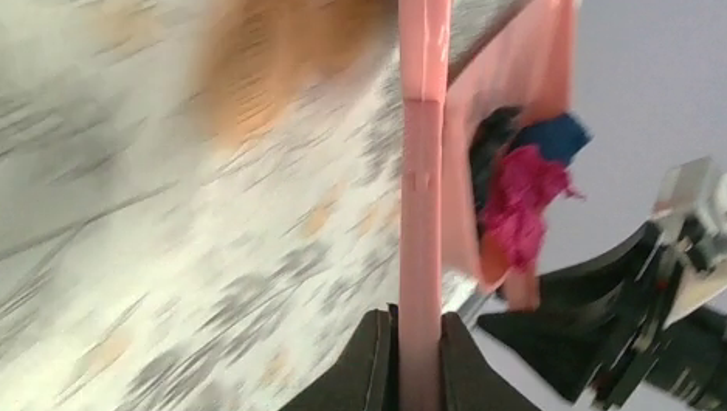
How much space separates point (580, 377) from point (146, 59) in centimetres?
32.7

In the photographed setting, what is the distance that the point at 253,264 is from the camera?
0.206m

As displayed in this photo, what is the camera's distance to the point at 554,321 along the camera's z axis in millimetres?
381

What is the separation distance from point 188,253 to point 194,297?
0.055 feet

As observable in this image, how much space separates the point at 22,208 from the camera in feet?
0.405

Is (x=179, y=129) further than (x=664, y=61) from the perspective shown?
No

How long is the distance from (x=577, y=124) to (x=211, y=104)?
28.8cm

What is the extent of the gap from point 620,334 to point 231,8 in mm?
278

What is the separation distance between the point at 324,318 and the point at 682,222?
0.564 ft

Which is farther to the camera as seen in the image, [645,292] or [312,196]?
[645,292]

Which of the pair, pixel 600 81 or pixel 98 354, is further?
pixel 600 81

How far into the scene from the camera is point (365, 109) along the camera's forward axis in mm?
231

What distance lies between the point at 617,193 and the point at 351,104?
16.57 inches

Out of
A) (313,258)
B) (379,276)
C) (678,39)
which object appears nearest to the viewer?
(313,258)

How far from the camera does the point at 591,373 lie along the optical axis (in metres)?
0.373

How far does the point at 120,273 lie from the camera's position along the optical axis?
6.02 inches

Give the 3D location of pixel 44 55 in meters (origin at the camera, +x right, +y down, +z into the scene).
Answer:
(-0.052, -0.025, 0.115)

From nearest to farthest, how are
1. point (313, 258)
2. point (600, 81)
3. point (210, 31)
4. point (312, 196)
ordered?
point (210, 31) → point (312, 196) → point (313, 258) → point (600, 81)

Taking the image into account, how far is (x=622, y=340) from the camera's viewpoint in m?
0.344

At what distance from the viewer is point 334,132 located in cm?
21.8

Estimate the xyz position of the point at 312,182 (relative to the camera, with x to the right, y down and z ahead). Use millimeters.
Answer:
(-16, -7, 219)

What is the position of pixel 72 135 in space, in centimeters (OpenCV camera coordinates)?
(-5.2, -1.3, 12.7)

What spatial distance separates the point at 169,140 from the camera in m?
0.150
